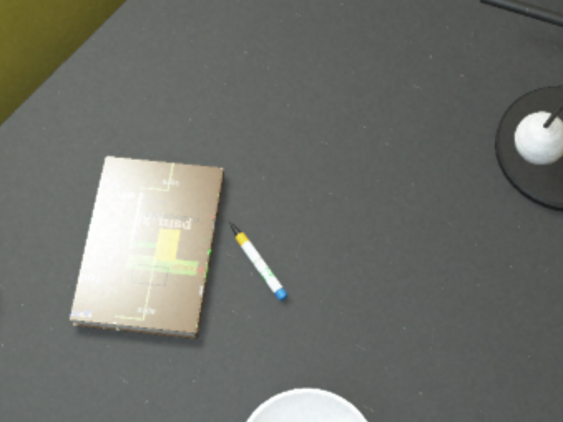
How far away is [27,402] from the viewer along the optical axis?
98.0cm

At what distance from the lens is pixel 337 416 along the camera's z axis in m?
0.948

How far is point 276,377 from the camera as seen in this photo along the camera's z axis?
985 millimetres

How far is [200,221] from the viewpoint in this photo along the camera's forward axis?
1.038 meters

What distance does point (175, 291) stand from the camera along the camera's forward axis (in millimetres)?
1006

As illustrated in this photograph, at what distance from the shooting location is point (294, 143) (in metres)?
1.093

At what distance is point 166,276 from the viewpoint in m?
1.013

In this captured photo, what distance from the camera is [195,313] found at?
99.6 cm
